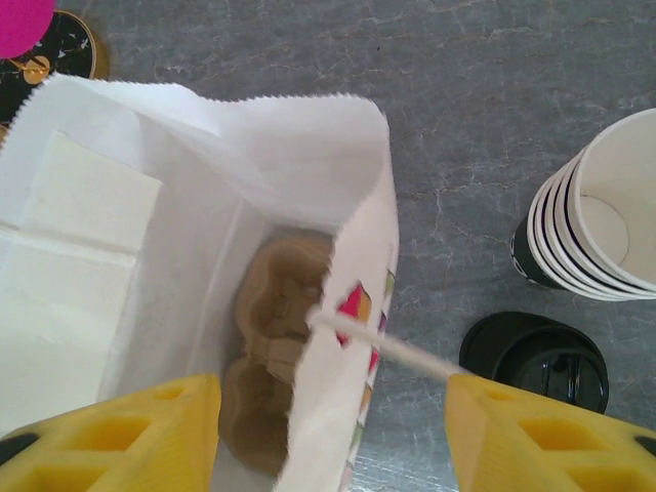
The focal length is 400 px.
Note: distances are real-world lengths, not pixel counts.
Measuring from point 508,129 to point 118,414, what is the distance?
0.388 m

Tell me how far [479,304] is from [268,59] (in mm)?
331

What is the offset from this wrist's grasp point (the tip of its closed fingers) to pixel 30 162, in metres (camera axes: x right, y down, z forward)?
(-0.108, -0.064, 0.048)

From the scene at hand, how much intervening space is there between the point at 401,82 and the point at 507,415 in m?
0.382

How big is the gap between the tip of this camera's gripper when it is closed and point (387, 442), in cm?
29.6

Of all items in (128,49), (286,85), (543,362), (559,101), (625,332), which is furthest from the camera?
(128,49)

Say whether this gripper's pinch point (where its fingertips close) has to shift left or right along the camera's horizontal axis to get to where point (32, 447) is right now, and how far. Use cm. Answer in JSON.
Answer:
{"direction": "left", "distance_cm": 4.6}

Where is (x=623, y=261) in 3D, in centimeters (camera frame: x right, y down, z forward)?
(19.9, 1.3, 27.1)

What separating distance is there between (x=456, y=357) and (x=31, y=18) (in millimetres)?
432

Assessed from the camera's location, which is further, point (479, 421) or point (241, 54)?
point (241, 54)

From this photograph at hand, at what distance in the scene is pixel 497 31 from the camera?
15.32 inches

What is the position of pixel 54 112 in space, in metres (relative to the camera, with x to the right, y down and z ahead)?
(-0.099, -0.047, 0.142)

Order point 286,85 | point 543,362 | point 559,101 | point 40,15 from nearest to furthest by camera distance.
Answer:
point 543,362
point 40,15
point 559,101
point 286,85

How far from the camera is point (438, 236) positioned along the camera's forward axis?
1.212 feet

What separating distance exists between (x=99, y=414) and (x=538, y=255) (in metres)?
0.247

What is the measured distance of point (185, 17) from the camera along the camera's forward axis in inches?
18.11

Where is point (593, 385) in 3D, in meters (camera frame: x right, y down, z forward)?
(0.178, 0.097, 0.270)

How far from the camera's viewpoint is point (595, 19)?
374 mm

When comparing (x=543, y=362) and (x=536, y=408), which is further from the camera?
(x=543, y=362)

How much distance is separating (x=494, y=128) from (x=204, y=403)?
1.216 feet

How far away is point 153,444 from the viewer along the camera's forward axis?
0.062 metres

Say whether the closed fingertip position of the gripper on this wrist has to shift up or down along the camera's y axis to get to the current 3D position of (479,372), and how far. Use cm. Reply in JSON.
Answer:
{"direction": "down", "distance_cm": 6.2}

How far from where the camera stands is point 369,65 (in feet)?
1.339

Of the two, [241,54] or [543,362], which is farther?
[241,54]

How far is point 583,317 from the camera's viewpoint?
337 millimetres

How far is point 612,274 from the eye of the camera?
18.9cm

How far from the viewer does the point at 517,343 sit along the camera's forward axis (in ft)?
0.902
